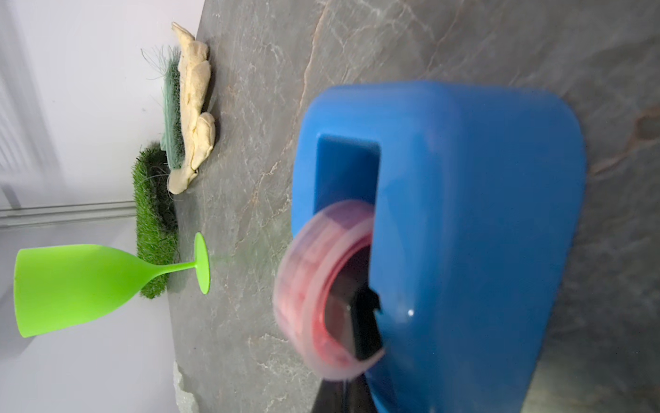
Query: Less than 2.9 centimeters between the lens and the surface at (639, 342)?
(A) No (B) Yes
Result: (A)
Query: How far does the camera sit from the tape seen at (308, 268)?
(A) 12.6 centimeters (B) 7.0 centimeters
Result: (B)
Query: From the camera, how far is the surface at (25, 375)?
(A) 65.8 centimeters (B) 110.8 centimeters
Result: (A)
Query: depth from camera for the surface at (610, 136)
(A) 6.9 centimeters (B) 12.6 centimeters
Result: (A)
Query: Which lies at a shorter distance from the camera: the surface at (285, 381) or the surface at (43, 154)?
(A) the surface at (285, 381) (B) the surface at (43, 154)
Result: (A)
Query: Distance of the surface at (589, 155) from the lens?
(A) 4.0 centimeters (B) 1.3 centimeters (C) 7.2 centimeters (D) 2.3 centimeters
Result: (C)
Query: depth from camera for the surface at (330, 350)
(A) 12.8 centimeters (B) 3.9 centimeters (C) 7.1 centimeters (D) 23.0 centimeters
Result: (C)
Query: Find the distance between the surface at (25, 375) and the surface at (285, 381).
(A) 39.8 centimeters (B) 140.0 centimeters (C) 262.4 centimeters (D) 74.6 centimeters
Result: (D)
